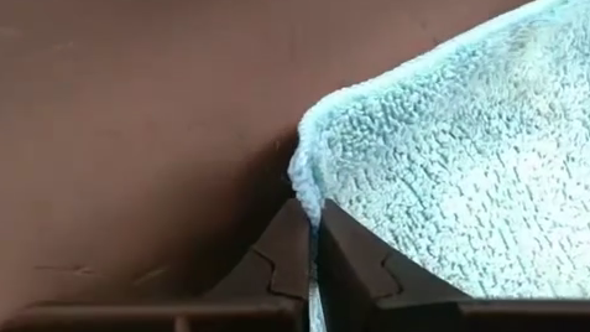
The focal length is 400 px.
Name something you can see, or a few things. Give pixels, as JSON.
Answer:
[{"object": "teal towel", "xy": [307, 176]}]

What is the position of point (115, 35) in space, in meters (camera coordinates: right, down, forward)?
(-0.056, -0.041, 0.121)

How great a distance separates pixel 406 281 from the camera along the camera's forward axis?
6.5 cm

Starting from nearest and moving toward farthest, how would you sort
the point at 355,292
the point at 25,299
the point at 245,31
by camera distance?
the point at 355,292
the point at 25,299
the point at 245,31

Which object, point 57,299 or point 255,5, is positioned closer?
point 57,299

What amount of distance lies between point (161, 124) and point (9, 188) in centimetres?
4.6

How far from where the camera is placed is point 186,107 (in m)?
0.124

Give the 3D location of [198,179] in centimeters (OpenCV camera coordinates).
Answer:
(-3.0, 0.4, 12.3)

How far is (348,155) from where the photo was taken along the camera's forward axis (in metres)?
0.123

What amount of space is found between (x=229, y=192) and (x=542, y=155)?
111 mm

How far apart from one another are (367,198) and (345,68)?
0.152 feet

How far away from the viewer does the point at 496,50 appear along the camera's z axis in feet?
0.458

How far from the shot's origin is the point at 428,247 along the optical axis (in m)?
0.132

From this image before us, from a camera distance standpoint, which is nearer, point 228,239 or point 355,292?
point 355,292

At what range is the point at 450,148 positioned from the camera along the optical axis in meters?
0.134

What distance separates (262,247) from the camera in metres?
0.076

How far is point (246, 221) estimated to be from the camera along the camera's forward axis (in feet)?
0.411

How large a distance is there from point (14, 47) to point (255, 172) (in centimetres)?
8.1
